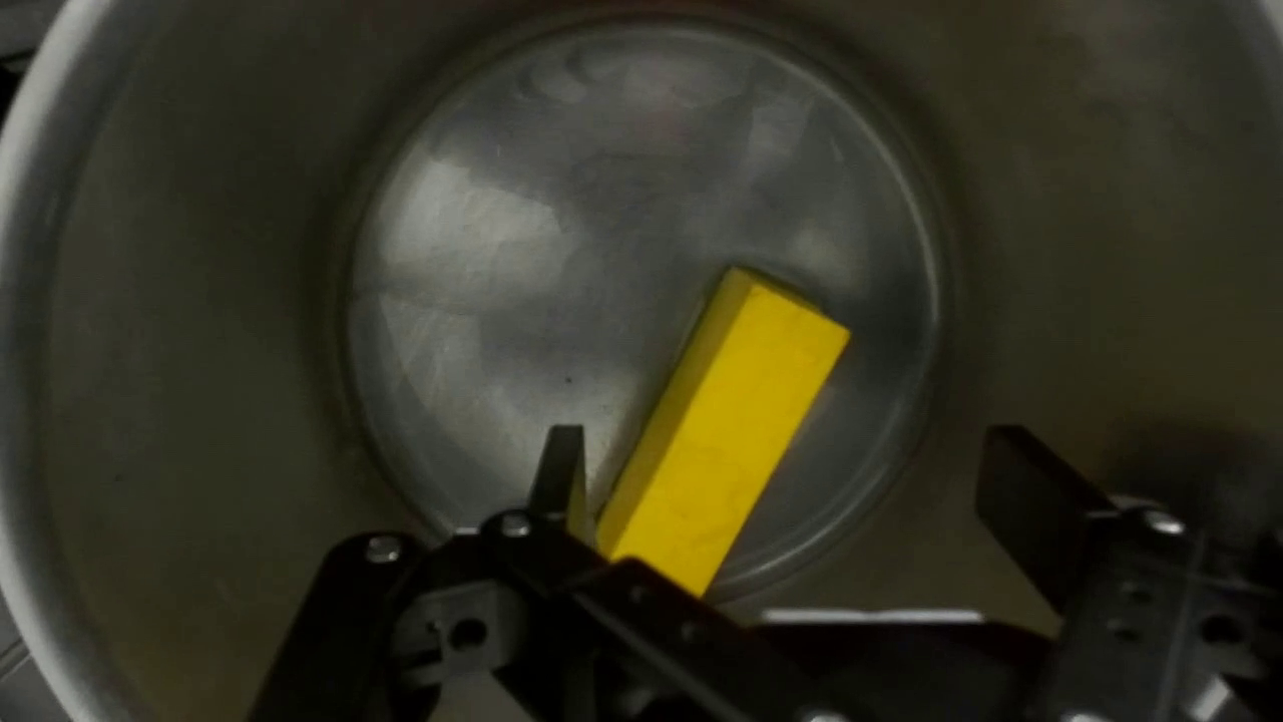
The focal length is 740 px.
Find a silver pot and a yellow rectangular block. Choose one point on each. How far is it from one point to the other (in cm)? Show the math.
Silver pot: pixel (35, 250), depth ≈ 8.7 cm
Yellow rectangular block: pixel (727, 430), depth ≈ 17.1 cm
Gap across the image ≈ 9.6 cm
Depth gap = 17.1 − 8.7 = 8.4 cm
Straight-line distance = √(gap across the image² + depth gap²) = √(9.6² + 8.4²) = 12.8 cm
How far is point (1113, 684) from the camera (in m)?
0.07
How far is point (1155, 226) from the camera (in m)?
0.13
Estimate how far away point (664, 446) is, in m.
0.18
